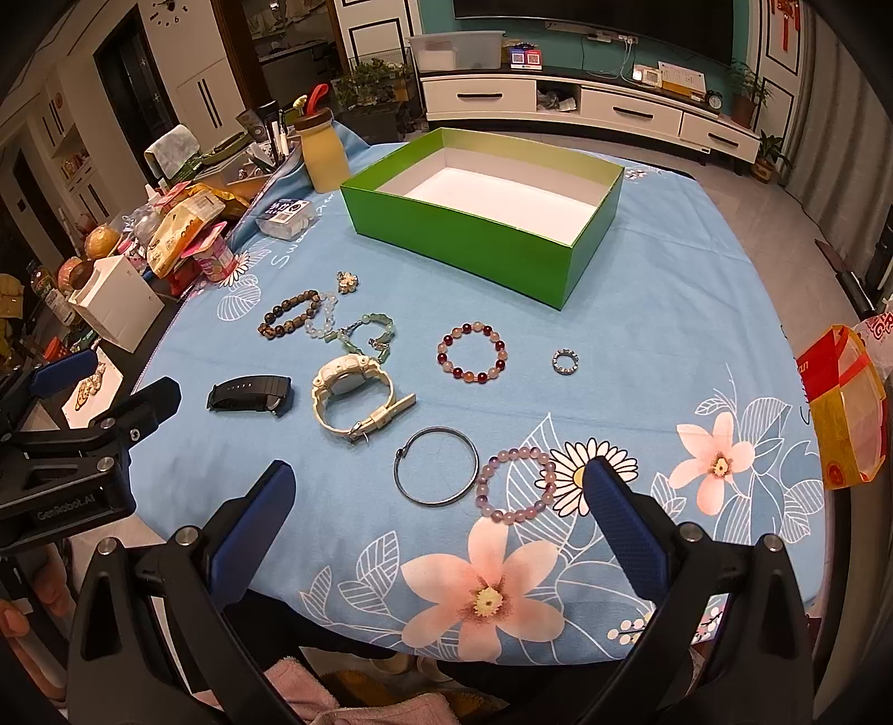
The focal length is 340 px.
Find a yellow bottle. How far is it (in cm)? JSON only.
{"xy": [321, 144], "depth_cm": 43.1}
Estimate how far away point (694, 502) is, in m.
0.190
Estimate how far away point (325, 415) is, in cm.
27.2
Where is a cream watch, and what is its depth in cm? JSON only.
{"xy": [342, 373], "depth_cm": 24.9}
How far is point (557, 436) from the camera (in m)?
0.238
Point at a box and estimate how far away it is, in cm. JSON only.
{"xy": [516, 212], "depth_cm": 38.9}
